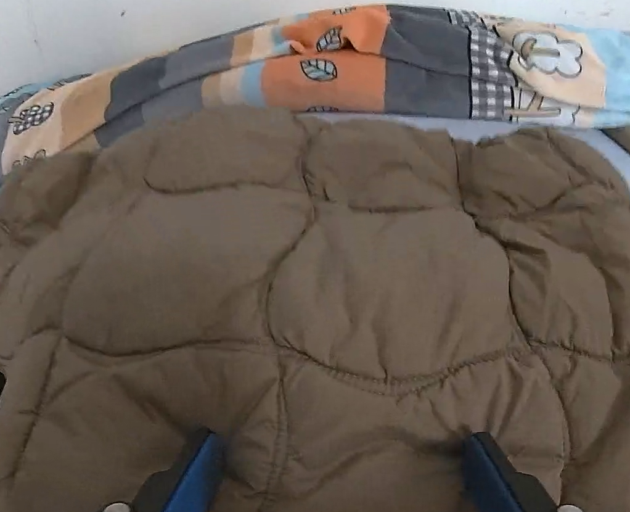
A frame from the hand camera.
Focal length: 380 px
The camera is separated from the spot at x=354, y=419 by 10.2 centimetres.
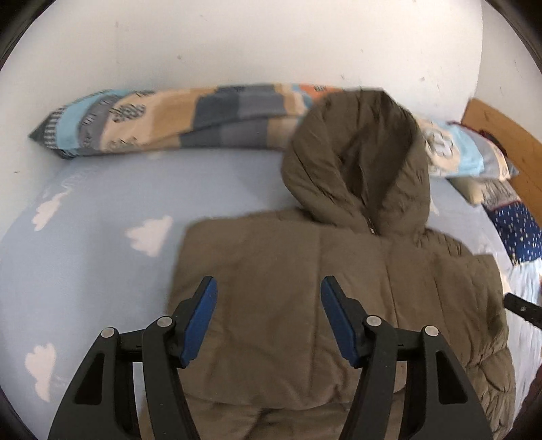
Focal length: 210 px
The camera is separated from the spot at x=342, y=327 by 7.8 centimetres.
